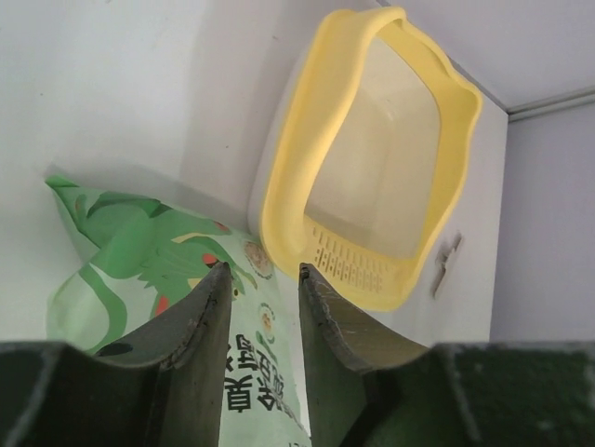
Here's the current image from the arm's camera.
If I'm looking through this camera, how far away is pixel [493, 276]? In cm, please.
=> I'd estimate 89.3 cm.
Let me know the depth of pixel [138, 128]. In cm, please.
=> 42.6 cm or so.
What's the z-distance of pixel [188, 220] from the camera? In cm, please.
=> Estimated at 37.0 cm.
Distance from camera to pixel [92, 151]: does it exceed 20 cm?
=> Yes
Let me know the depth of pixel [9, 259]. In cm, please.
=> 34.4 cm from the camera.
